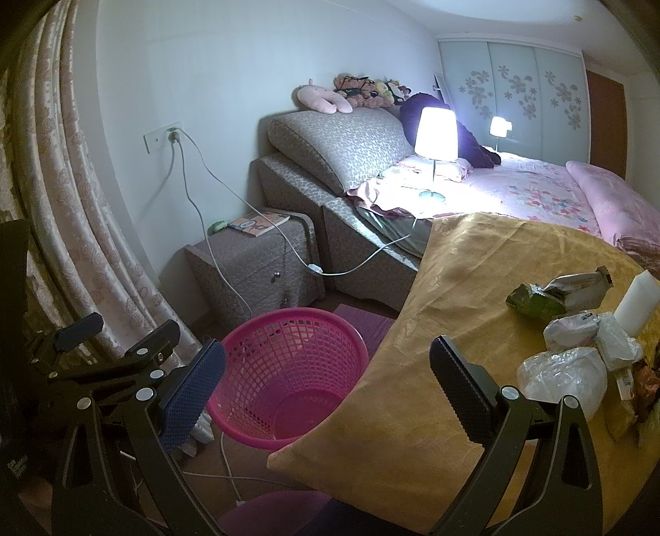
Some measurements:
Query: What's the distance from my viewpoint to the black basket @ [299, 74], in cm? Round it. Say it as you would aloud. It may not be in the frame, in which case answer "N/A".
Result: N/A
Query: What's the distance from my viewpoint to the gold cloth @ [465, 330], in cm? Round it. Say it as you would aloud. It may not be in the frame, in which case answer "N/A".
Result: Twenty-one centimetres
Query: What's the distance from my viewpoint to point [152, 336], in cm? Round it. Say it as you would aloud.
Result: Twelve centimetres
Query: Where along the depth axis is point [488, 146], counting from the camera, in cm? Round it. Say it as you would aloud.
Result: Two hundred sixty-eight centimetres
